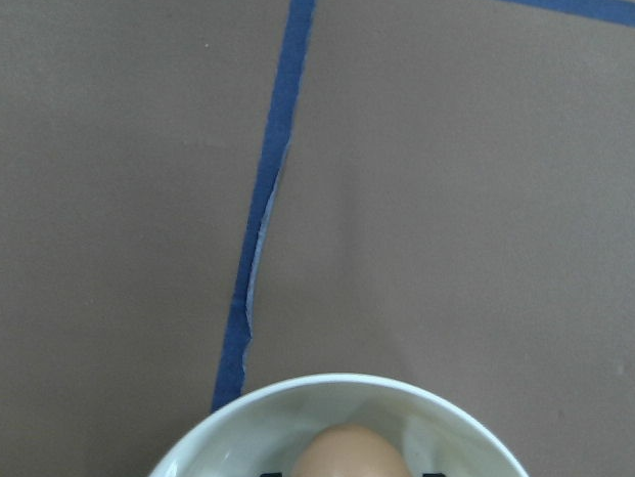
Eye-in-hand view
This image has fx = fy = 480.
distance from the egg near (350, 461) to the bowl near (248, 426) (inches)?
approx. 1.4in

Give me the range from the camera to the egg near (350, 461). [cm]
approx. 15.2cm

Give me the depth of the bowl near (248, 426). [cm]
approx. 16.2cm

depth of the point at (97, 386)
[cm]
approx. 16.9cm

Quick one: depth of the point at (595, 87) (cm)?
approx. 18.4cm

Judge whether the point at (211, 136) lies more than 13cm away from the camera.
yes

